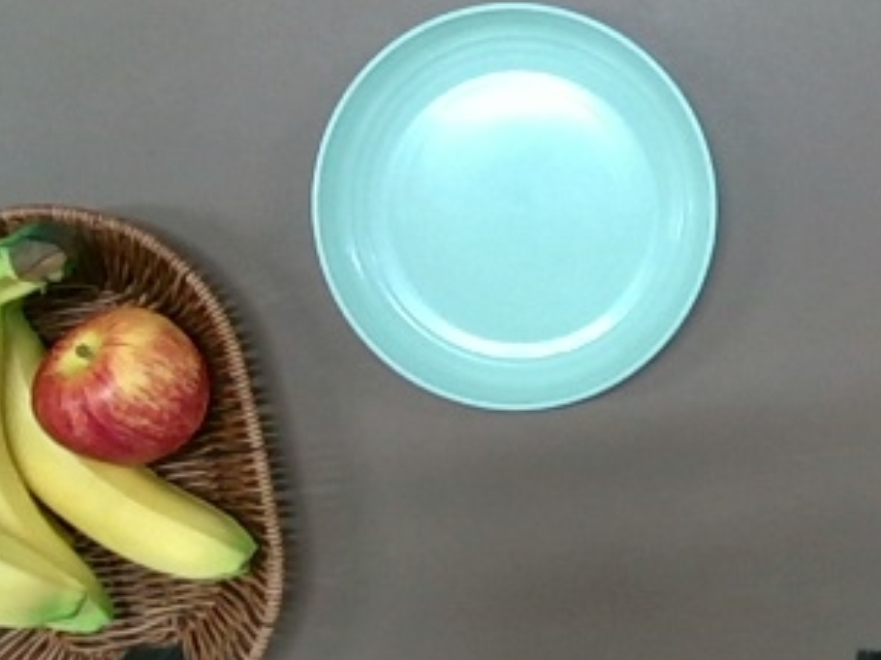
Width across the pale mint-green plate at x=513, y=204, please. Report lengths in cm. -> 19.7 cm.
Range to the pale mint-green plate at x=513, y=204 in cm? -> 56.7 cm.
